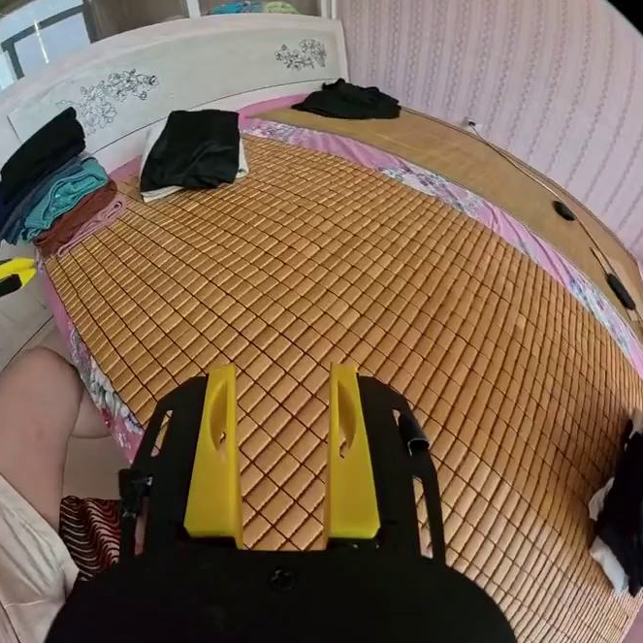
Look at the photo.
[request] Tell me the distance between the camera and the point at (222,226). Write numbers in words.
[reply] Fifty-four centimetres.
[request] Which lies at a shorter distance from the camera: the point at (144,180) or the point at (100,346)?
[reply] The point at (100,346).
[request] Relative to the camera, is the point at (40,376) nearer than the point at (166,584)? (yes/no)
[reply] No.
[request] I'm trying to figure out if the point at (482,477) or the point at (365,142) is closer to the camera. Which?
[reply] The point at (482,477).
